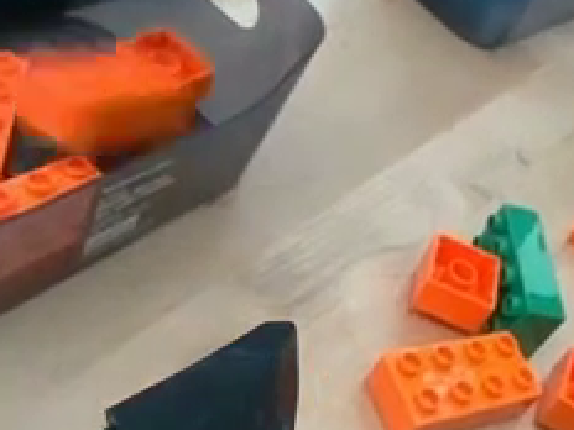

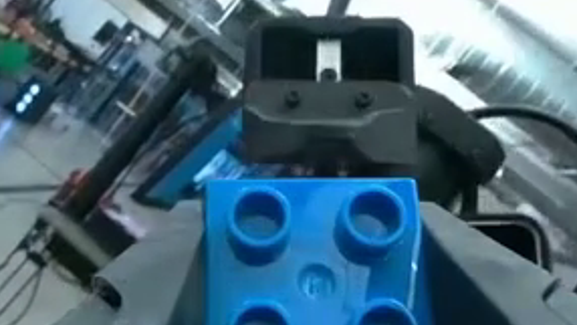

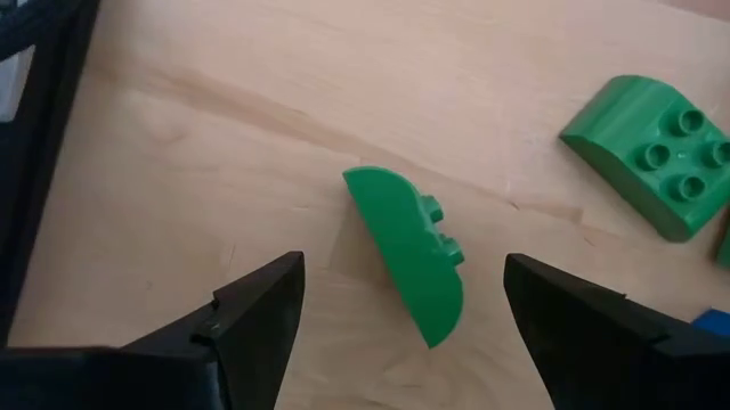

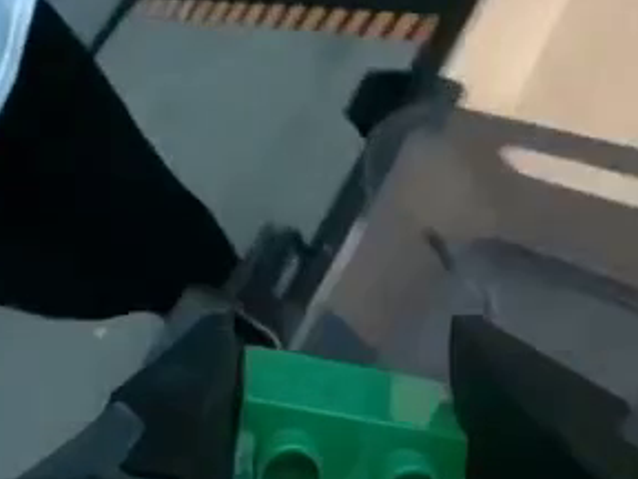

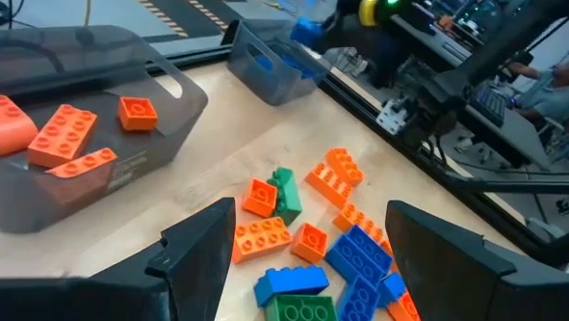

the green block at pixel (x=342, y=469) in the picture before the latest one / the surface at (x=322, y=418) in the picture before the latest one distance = 0.7 centimetres
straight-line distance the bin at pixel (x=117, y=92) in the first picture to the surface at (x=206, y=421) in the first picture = 26.0 centimetres
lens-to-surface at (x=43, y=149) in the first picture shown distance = 33.8 centimetres
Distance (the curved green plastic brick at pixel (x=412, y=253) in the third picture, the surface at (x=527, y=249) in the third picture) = 5.9 centimetres
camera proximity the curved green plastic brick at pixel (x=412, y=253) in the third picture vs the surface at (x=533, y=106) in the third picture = the curved green plastic brick at pixel (x=412, y=253) in the third picture
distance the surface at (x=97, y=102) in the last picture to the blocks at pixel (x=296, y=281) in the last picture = 29.3 centimetres
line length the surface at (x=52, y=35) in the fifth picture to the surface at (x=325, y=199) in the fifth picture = 35.7 centimetres
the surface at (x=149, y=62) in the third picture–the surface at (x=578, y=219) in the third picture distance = 19.0 centimetres
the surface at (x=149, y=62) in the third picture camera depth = 15.2 centimetres
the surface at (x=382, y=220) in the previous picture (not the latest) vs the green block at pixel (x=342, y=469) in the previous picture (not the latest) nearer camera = the green block at pixel (x=342, y=469) in the previous picture (not the latest)
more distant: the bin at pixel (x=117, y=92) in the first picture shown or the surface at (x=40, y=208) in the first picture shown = the bin at pixel (x=117, y=92) in the first picture shown
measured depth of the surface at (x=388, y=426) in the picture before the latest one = 8.9 centimetres
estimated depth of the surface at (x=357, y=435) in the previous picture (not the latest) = 8.8 centimetres
